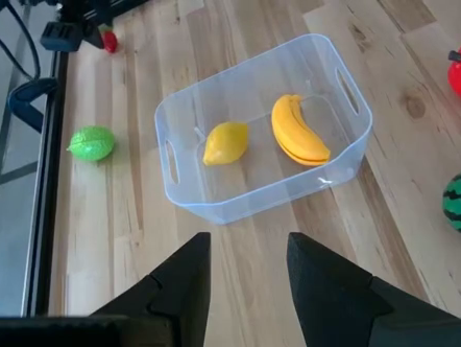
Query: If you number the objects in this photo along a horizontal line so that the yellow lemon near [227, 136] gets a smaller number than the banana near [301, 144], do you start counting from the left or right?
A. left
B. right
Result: A
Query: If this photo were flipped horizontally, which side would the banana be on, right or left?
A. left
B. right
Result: A
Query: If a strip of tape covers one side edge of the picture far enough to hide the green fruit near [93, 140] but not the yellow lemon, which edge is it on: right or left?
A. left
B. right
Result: A
